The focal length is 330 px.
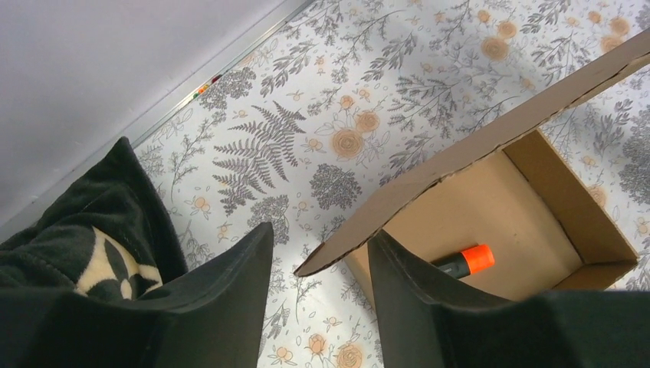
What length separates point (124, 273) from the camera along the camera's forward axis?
32.7cm

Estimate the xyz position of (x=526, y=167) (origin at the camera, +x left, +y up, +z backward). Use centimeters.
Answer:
(-25.1, 2.5, -41.1)

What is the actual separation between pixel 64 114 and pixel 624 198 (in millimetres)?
665

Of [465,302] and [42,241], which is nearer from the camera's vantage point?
[465,302]

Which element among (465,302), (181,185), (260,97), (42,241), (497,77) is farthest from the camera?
(497,77)

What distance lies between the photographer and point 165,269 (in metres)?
0.352

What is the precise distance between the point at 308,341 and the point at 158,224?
21.1cm

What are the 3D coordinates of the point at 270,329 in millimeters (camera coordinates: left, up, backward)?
(62, -156, -361)

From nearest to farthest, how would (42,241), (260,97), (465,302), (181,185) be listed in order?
1. (465,302)
2. (42,241)
3. (181,185)
4. (260,97)

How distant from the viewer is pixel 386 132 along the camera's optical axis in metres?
0.427

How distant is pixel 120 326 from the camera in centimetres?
4.3

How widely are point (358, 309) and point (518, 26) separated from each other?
463mm

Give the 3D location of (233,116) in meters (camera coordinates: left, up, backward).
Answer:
(0.119, 0.091, -0.421)

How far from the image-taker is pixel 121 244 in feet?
1.140

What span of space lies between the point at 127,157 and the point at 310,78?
24.5 centimetres

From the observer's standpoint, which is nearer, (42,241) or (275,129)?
(42,241)

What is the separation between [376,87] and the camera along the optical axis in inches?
17.44

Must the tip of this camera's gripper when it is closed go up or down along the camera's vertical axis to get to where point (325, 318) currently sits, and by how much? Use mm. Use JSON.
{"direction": "down", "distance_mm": 128}

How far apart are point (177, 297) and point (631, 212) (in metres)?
0.550

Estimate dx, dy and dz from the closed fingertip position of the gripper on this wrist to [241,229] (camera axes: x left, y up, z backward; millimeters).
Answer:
(98, -31, -237)

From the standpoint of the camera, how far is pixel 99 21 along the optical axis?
28.9cm

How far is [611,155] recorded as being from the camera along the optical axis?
438mm

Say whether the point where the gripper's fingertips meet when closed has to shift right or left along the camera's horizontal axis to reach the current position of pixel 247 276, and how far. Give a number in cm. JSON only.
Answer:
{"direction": "left", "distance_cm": 2.1}

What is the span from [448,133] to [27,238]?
1.638ft

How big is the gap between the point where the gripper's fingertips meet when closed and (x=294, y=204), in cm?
25.1

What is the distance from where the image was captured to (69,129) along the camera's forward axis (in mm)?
348
